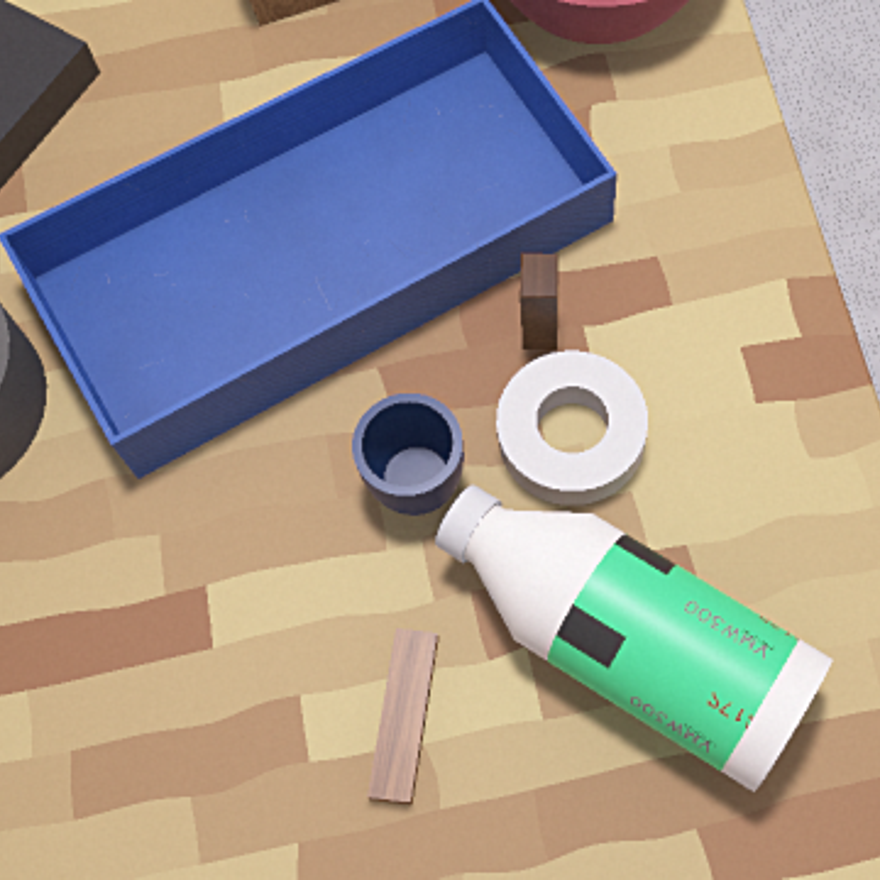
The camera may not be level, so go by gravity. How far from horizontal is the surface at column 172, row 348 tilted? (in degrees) 0°
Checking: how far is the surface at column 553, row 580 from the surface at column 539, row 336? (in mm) 136 millimetres
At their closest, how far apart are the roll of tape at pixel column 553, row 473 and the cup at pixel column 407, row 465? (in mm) 17 millimetres
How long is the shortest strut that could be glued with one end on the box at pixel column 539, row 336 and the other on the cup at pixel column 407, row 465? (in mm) 56 millimetres
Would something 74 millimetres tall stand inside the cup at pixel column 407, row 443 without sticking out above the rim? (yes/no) no
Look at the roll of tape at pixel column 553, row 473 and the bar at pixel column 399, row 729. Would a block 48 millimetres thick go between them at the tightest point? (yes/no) yes
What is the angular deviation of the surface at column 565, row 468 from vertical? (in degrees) 90°
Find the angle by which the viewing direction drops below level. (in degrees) 68°
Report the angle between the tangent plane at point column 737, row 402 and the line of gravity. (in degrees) 90°
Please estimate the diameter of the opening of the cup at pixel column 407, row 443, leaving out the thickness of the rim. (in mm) 38 millimetres
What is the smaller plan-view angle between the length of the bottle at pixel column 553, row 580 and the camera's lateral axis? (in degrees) 35°
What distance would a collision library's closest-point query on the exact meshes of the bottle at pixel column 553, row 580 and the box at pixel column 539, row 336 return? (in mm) 81 millimetres
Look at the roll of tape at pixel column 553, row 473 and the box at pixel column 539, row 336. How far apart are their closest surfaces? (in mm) 10 millimetres
